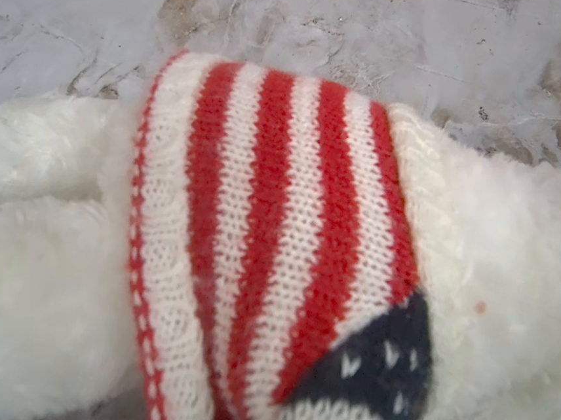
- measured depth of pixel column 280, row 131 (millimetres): 109
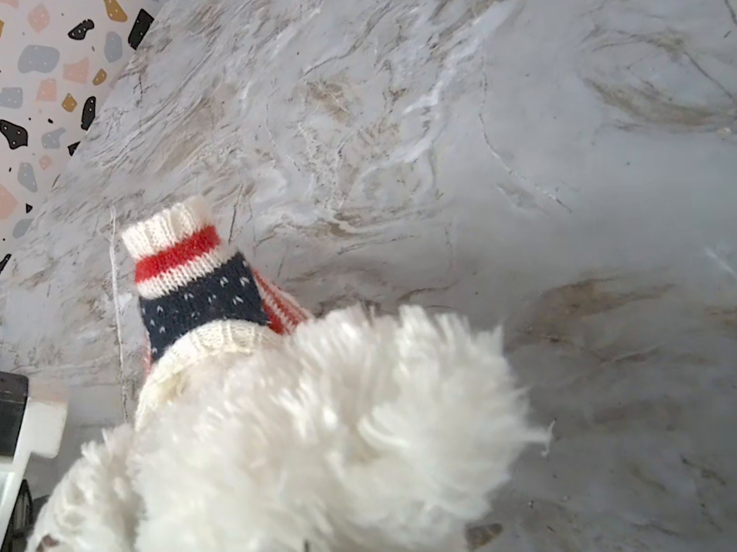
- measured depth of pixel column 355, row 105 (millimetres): 466
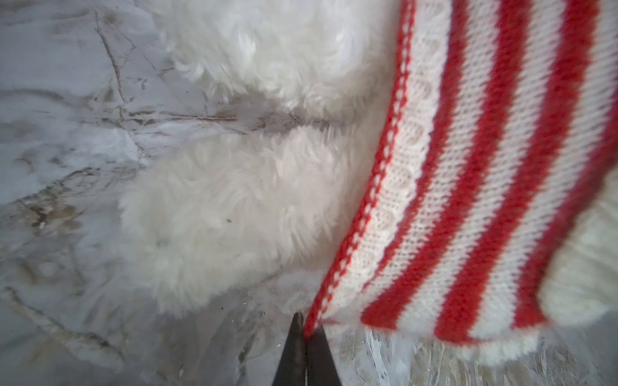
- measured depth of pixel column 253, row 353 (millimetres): 138
